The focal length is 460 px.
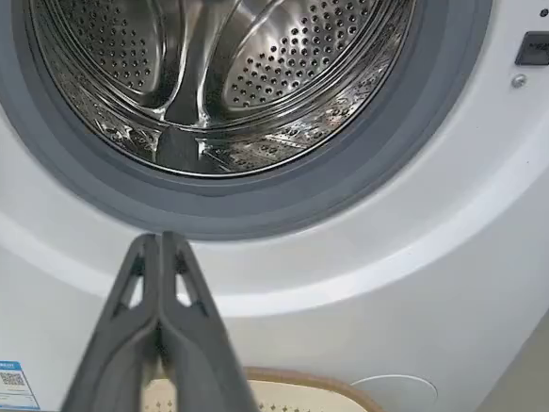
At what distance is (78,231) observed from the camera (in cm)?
41.7

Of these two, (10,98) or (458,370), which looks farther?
(458,370)

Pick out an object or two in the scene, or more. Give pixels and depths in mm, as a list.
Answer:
- steel drum (221, 34): 436 mm
- white washing machine (326, 288): 462 mm

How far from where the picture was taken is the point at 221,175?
48.5 cm

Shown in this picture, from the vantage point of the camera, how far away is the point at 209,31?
17.09 inches

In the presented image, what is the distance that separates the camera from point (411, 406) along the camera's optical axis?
1.885ft

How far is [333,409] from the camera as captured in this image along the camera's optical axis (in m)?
0.512

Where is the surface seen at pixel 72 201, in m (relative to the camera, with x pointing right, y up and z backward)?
(-0.183, 0.006, -0.400)

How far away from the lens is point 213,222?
421 mm

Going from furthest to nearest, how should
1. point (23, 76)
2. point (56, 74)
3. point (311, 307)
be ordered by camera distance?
point (311, 307), point (56, 74), point (23, 76)

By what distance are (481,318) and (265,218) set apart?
0.237 meters

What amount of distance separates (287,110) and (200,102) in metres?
0.085

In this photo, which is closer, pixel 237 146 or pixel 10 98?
pixel 10 98

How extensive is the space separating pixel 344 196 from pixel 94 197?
8.53 inches

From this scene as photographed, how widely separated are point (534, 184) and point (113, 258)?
1.176ft

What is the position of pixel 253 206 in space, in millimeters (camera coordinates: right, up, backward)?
(-20, 0, -429)

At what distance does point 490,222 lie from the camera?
16.43 inches

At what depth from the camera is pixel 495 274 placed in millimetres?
451
